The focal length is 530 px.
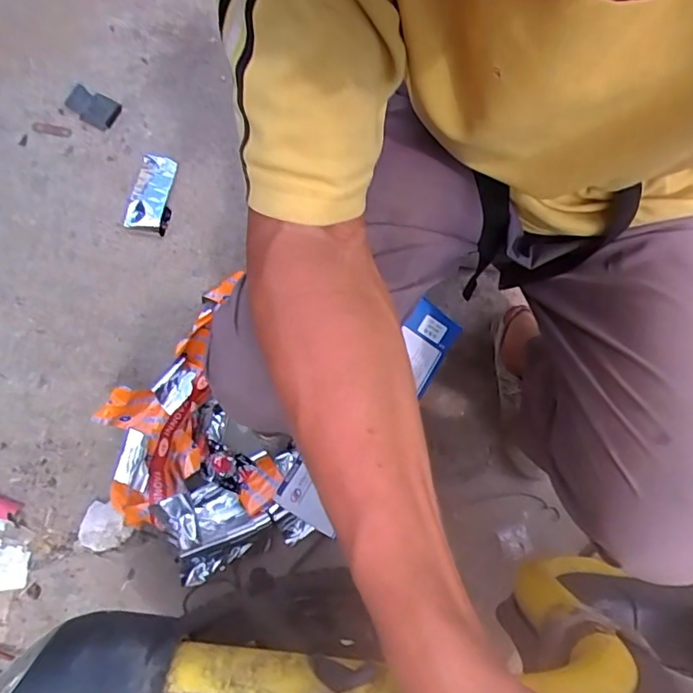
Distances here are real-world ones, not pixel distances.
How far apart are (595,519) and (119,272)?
0.774 m

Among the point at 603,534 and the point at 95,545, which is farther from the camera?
the point at 95,545

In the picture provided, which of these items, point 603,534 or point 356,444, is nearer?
point 356,444

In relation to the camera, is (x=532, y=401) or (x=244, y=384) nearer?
(x=244, y=384)

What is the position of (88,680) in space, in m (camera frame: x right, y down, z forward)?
(-0.117, 0.152, 0.242)

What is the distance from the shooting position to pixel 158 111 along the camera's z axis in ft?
3.044

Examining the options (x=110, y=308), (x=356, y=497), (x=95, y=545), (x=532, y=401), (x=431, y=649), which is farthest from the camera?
(x=110, y=308)

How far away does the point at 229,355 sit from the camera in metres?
0.376

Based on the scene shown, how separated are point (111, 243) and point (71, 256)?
66 millimetres

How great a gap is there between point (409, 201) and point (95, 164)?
68.9 centimetres

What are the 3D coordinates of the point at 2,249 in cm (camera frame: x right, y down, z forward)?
(-56.6, -15.9, 87.5)

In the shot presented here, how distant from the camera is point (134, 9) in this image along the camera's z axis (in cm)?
96.5

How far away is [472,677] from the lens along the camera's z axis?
0.673 ft

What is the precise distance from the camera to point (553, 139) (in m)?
0.360

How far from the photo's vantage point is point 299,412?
27.3 cm

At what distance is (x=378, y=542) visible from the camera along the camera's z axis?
0.235 metres

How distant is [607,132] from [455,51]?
0.418ft

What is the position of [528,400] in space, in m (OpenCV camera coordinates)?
(0.242, 0.072, 0.705)

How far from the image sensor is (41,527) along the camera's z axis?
790mm

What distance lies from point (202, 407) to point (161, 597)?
0.277 meters

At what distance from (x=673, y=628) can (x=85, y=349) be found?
2.755ft

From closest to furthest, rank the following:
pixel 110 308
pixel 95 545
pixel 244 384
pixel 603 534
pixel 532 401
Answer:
pixel 244 384 → pixel 603 534 → pixel 532 401 → pixel 95 545 → pixel 110 308

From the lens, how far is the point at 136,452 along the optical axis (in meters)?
0.742
